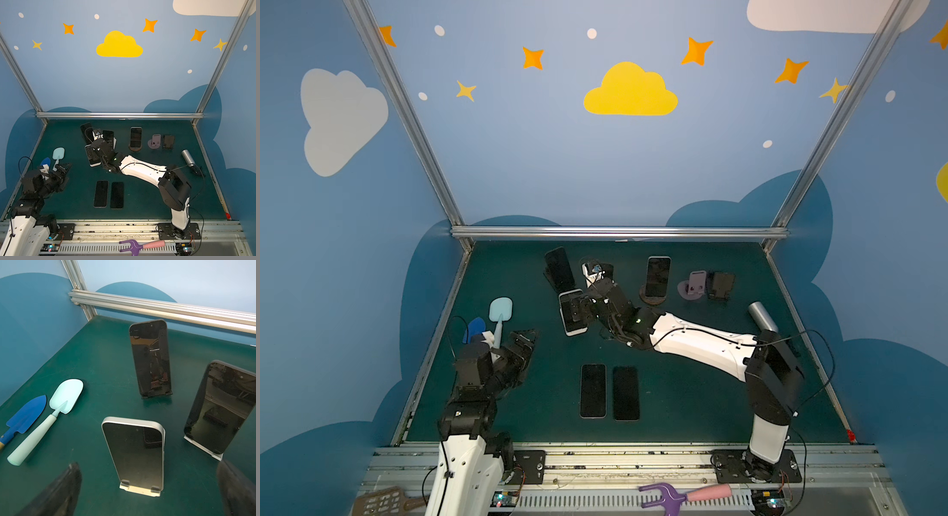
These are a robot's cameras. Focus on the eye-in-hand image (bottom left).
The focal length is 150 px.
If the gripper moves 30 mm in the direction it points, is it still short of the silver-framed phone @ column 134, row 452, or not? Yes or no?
Yes.

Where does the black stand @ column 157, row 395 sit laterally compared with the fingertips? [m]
right: 0.03

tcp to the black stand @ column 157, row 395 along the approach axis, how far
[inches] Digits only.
9

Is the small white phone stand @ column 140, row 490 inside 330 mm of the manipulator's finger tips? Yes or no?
Yes.

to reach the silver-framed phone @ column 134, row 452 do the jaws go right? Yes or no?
No.

